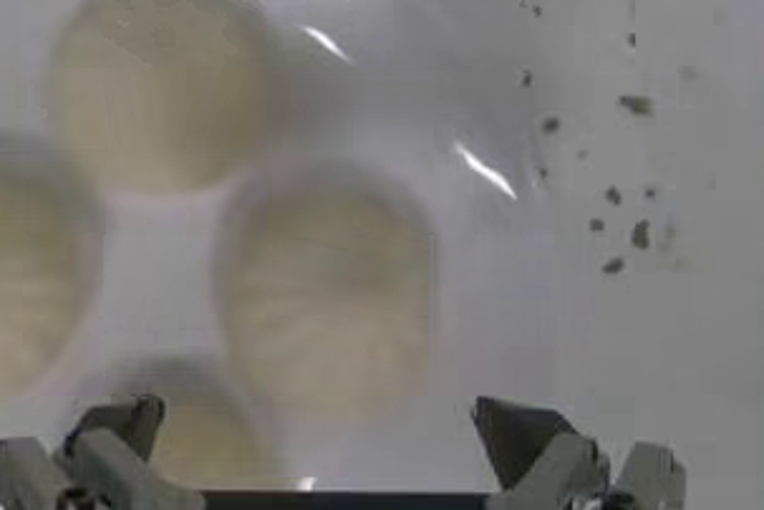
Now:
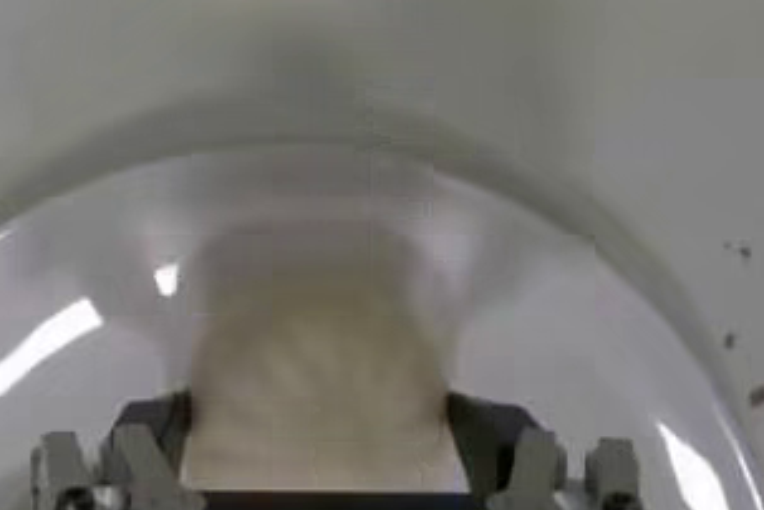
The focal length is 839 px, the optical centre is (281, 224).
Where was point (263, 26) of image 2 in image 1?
out of view
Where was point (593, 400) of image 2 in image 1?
[407, 114]
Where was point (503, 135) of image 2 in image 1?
out of view
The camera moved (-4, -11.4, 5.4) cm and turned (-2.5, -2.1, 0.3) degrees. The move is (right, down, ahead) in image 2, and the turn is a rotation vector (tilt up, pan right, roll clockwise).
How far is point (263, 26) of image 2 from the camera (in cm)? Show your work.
Match in image 1: out of view, so can't triangulate
Depth by eye ≈ 26.9 cm
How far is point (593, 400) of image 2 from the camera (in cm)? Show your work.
Match in image 1: (407, 114)
Lens distortion: small
With the camera's turn undone = (407, 114) rotated by (2.5, 2.1, -0.3) degrees = (439, 75)
Shift in y = 75 - 400 = -325 px
Pixels from centre = 75 - 224 = -149 px
Depth = (focal length × move down - pixels from centre × move ahead) / shift = (839 × (-11.4) - (-149) × 5.4) / (-325) = (-9564.6 - (-804.6)) / (-325) = -8760 / (-325) = 27.0 cm
